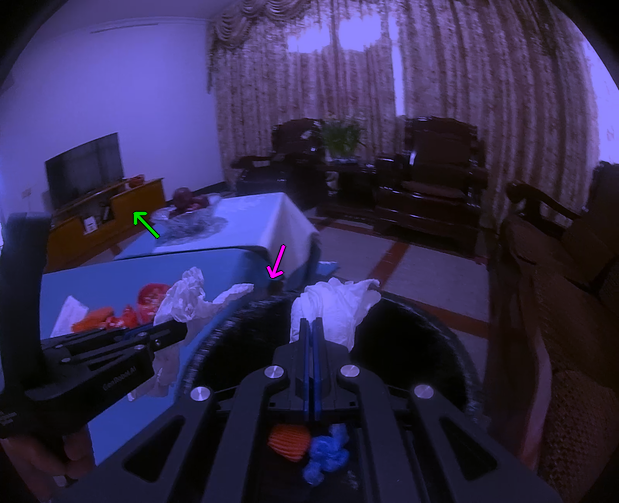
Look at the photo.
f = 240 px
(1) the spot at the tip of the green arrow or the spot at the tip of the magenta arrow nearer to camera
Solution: The spot at the tip of the magenta arrow
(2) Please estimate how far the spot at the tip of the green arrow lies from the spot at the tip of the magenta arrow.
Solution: 2.93 meters
